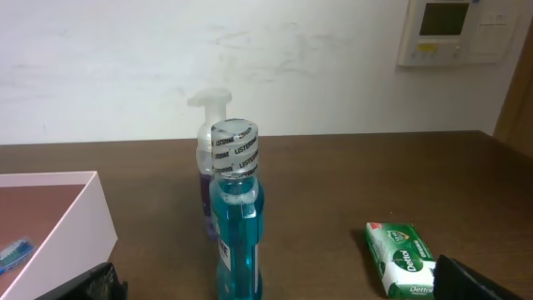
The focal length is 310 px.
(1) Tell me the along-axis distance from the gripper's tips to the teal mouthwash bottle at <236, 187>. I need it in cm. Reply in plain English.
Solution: Measured along the approach axis, the fingertips are short of the teal mouthwash bottle at <236, 187> by 10.8 cm.
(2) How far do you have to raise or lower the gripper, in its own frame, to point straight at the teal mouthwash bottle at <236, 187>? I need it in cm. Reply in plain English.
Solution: For the arm to point straight at the teal mouthwash bottle at <236, 187>, its up/down shift in the tool frame is 2.6 cm down.
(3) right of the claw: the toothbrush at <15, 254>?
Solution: no
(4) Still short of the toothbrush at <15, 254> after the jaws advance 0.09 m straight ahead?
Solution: yes
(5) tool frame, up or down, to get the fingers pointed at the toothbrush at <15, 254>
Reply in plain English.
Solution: In gripper coordinates, the vertical direction toward the toothbrush at <15, 254> is down.
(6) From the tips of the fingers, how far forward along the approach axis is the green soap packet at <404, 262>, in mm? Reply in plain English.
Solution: Along the gripper's pointing direction, the green soap packet at <404, 262> lies ahead of the fingertips by 155 mm.
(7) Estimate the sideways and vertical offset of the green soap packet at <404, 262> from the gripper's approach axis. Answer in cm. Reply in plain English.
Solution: In the tool frame, pointing the fingers straight at the green soap packet at <404, 262> calls for a shift of 13.4 cm to the right and 13.1 cm down.
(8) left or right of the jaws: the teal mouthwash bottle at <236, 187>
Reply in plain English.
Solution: The teal mouthwash bottle at <236, 187> is positioned to the gripper's left.
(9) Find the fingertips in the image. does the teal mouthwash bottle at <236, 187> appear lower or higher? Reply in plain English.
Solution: In the image, the teal mouthwash bottle at <236, 187> appears higher than the fingertips.
